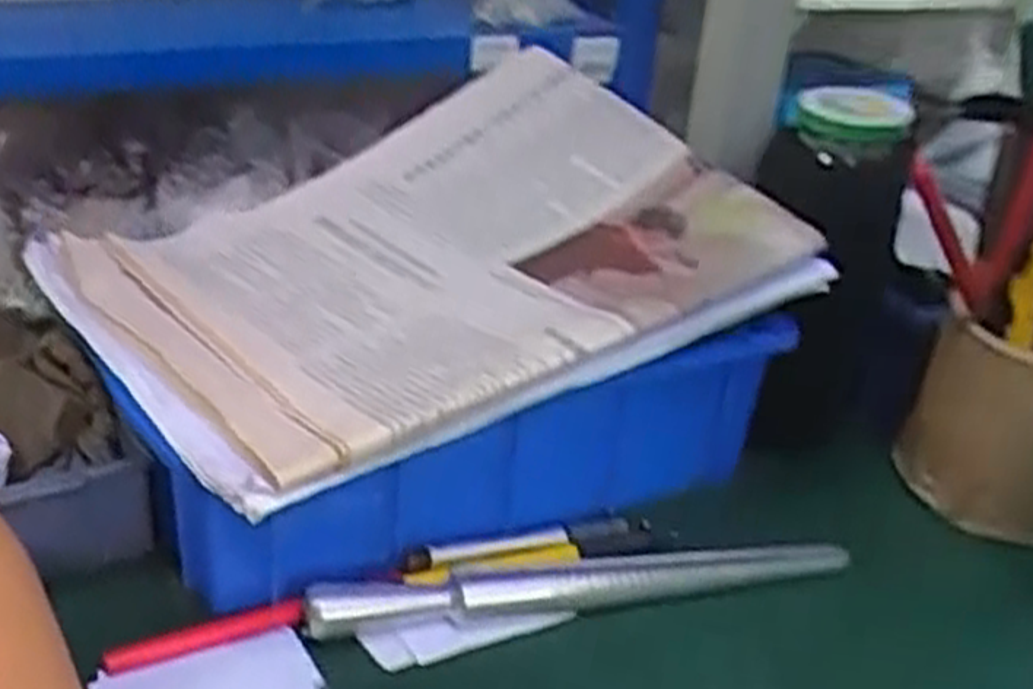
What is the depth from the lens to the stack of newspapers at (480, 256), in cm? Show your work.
Opposite edges: (24, 251), (835, 276)
Real span across the view ≈ 37.1 cm
Span in the image = √((835 - 24)² + (276 - 251)²) = 811 px
Focal length ≈ 1170 px
Depth = focal length × real span / span in the image = 1170 × 37.1 / 811 = 53.5 cm
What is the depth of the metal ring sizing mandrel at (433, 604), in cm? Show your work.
Opposite edges: (114, 649), (847, 554)
Real span across the view ≈ 30.5 cm
Span in the image = √((847 - 114)² + (649 - 554)²) = 739 px
Depth = focal length × real span / span in the image = 1170 × 30.5 / 739 = 48.3 cm
